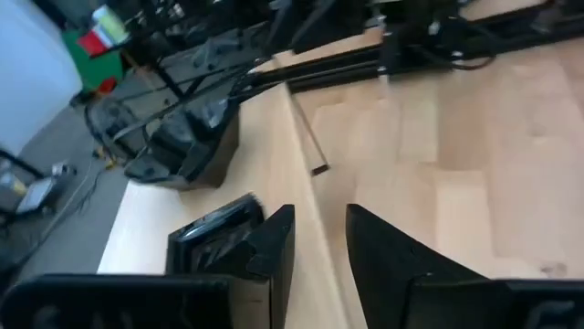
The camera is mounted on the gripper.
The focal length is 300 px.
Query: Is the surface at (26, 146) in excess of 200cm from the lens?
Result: yes
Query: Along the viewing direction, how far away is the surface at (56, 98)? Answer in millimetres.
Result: About 4244mm.
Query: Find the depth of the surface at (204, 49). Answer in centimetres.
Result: About 376cm.
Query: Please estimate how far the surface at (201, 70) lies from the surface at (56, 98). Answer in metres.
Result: 2.48m
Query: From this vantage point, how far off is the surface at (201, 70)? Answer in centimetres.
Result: Approximately 349cm.
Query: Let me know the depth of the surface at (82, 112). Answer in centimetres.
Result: Somewhere near 437cm.
